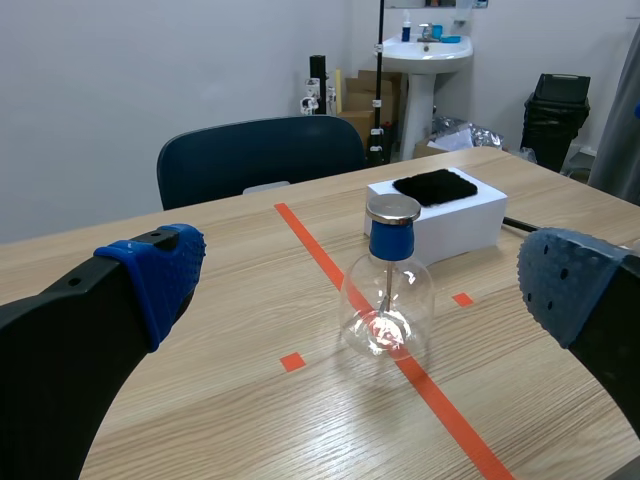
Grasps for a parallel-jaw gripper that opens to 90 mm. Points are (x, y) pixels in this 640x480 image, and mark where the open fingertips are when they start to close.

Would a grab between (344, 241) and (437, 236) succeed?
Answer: Yes

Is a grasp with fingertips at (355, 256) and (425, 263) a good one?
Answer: No

